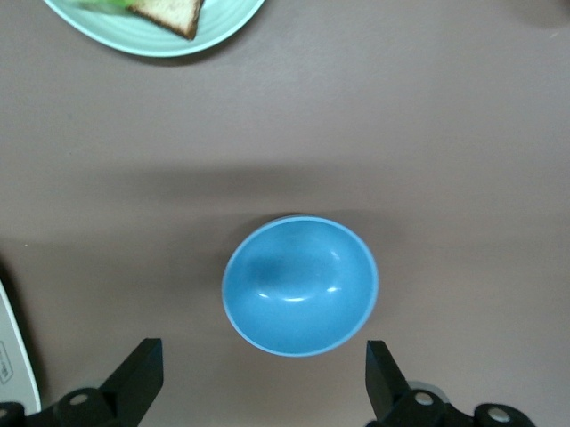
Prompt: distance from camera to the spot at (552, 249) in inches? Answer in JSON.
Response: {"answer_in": 14.6}

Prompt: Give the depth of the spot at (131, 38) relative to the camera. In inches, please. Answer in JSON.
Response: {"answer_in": 10.4}

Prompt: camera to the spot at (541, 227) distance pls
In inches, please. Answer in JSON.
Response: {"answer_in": 14.3}

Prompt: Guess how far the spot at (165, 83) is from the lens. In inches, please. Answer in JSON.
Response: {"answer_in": 11.3}

